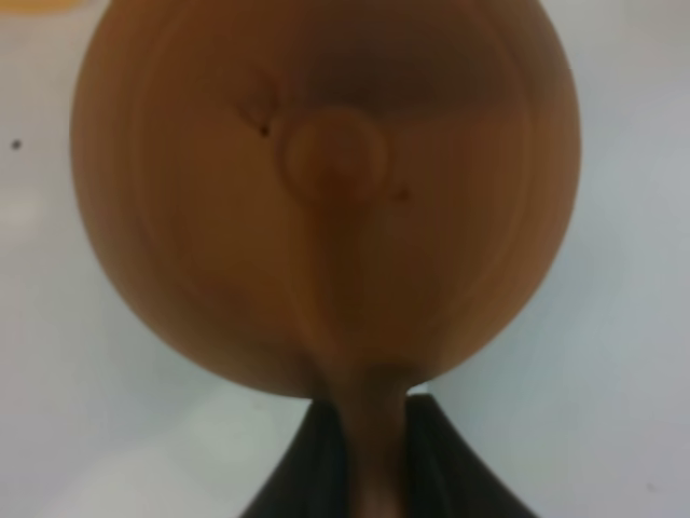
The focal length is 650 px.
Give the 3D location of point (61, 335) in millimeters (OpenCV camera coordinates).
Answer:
(-72, 18, 167)

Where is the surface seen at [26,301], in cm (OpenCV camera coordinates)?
(-7.7, 0.9, 16.0)

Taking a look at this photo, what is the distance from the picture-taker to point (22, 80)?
0.147 meters

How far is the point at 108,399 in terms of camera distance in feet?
0.587

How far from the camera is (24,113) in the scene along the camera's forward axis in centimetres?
14.9

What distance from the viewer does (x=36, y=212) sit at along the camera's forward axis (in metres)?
0.156

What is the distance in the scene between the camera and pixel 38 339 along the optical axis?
0.164 m

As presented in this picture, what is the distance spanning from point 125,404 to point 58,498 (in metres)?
0.030

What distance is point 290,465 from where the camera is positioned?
3.61 inches

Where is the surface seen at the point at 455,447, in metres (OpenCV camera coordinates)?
(0.016, 0.027, 0.095)

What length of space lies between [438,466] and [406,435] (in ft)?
0.045

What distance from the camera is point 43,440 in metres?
0.171

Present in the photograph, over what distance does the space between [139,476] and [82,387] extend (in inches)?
1.35

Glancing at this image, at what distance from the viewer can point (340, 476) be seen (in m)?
0.096

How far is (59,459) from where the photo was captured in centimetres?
17.5
